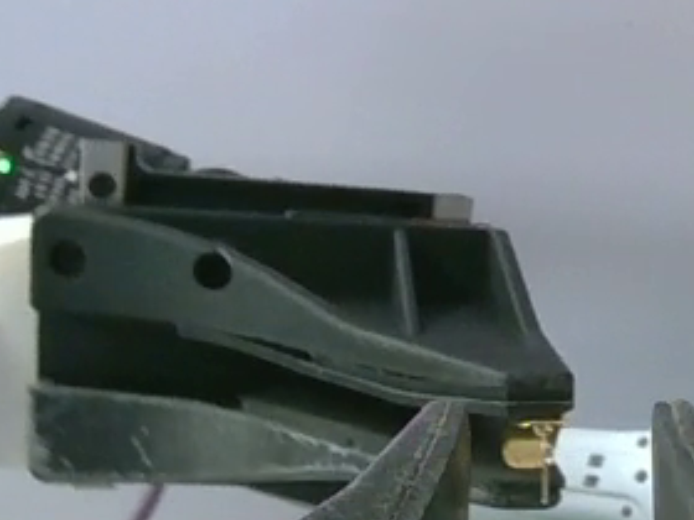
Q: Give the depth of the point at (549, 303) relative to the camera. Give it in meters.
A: 0.760 meters.
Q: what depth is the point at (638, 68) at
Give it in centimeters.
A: 67.4 centimeters.
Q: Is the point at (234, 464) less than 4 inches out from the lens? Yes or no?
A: No.
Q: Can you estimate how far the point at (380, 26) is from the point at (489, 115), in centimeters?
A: 8.9 centimeters.
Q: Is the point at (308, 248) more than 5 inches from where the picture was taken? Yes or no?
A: Yes.
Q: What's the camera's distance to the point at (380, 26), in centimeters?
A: 69.0 centimeters.
